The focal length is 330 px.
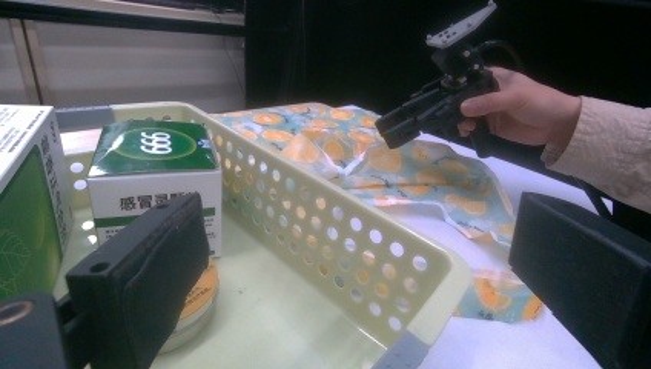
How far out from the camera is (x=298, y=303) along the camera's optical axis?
0.231m

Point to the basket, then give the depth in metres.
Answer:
(369, 254), 0.206 metres

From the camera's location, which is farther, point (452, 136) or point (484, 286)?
point (452, 136)

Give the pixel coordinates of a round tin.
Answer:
(200, 289)

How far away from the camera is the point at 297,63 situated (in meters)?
1.558

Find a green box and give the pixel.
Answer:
(154, 185)

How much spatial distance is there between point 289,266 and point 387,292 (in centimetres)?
8.7

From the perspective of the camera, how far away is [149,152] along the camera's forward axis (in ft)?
0.732

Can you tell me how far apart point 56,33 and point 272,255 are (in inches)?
60.07

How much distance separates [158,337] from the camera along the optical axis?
6.8cm

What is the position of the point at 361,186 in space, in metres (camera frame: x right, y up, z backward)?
(0.044, -0.004, -0.392)

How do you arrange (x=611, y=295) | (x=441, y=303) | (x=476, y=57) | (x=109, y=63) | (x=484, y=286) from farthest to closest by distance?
(x=109, y=63), (x=476, y=57), (x=484, y=286), (x=441, y=303), (x=611, y=295)

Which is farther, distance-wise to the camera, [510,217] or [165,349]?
[510,217]

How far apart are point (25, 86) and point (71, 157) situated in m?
1.385

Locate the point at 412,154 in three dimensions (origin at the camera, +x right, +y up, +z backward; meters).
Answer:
(0.120, 0.040, -0.450)

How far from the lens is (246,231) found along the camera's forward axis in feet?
0.946

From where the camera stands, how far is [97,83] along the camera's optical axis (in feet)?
4.667

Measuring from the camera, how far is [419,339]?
123 millimetres

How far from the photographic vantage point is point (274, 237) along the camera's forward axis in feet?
0.866

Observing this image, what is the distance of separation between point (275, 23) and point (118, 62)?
2.336 feet
